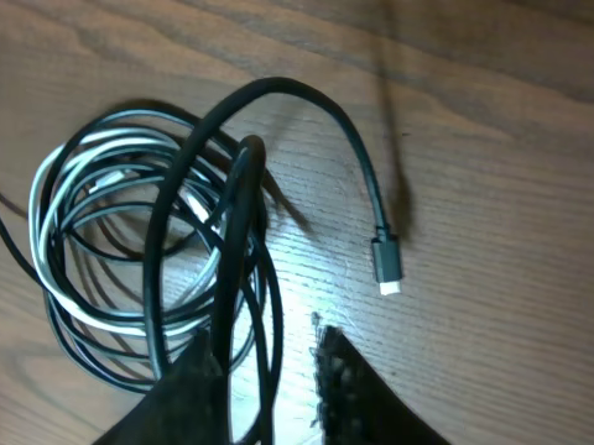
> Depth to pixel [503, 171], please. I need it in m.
0.184
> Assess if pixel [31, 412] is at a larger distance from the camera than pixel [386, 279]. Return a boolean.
True
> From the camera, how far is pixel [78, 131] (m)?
0.204
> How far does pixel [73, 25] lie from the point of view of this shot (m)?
0.193
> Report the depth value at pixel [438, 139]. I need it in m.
0.184
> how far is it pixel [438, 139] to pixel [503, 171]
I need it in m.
0.031
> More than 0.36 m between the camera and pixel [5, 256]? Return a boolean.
False
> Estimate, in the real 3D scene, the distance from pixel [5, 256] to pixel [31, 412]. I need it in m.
0.129
